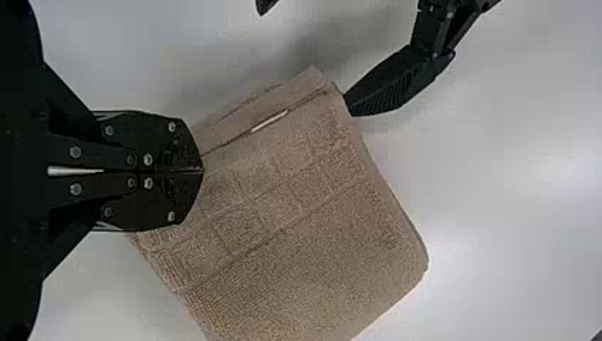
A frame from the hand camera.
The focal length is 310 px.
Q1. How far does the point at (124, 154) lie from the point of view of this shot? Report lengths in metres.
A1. 0.130 m

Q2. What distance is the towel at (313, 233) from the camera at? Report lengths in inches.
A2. 9.3 in

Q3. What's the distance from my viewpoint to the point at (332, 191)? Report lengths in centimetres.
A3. 24.7 cm

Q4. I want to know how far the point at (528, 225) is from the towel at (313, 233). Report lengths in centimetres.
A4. 31.5 cm

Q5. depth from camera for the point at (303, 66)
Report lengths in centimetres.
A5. 25.7 cm

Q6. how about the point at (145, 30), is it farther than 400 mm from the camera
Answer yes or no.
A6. No

